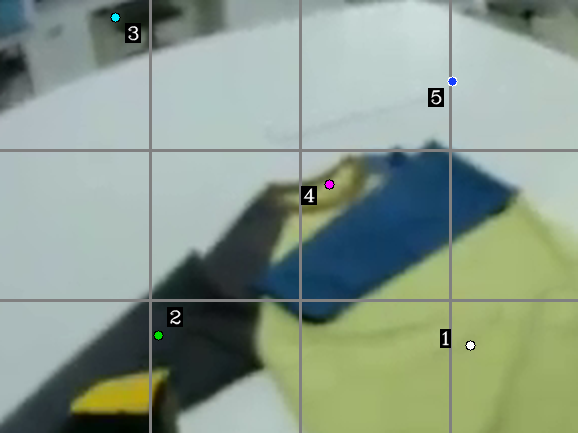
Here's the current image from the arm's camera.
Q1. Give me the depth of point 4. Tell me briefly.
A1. About 514 mm.

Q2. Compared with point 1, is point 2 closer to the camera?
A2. nope

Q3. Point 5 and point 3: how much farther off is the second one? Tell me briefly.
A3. About 2038 mm further away.

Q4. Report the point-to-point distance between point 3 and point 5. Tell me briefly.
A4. 2874 mm

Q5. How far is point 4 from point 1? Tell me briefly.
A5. 260 mm or so.

